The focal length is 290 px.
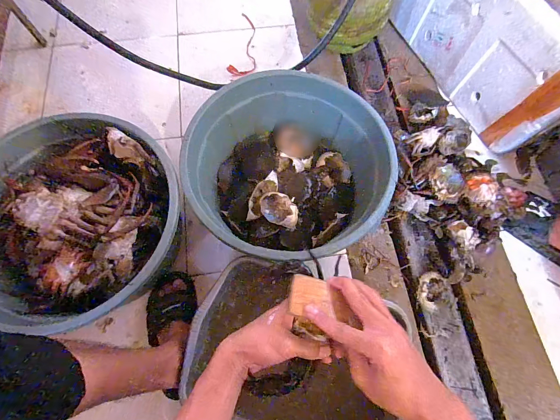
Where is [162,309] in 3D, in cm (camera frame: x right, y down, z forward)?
(-25.9, 21.9, 64.6)

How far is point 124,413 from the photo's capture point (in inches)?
24.98

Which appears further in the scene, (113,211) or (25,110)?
(25,110)

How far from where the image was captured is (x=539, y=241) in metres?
0.704

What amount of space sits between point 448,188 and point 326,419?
1.896 feet

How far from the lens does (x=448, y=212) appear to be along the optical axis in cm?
70.9

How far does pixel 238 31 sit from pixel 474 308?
1045 mm

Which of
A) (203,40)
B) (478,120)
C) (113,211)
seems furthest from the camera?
(203,40)

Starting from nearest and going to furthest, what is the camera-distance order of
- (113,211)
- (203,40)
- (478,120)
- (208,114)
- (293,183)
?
(113,211) < (208,114) < (293,183) < (478,120) < (203,40)

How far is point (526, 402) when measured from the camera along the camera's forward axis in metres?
0.632

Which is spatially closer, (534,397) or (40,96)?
(534,397)

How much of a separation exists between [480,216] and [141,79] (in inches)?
39.04

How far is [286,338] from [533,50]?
0.782 metres

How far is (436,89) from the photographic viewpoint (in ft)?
2.867

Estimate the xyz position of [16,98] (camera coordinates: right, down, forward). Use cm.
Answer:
(-73.0, -31.0, 81.3)

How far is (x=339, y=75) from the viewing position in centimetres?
94.3

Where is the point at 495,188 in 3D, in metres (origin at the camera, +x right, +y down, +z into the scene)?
(0.503, -0.049, 0.684)

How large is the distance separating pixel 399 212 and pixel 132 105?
2.653 feet

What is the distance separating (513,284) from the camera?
0.698 meters

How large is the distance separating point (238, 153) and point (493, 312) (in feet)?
2.354

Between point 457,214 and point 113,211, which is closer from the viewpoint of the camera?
point 113,211

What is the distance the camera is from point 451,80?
0.838 metres

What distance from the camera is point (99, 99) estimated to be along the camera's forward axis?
0.863 metres
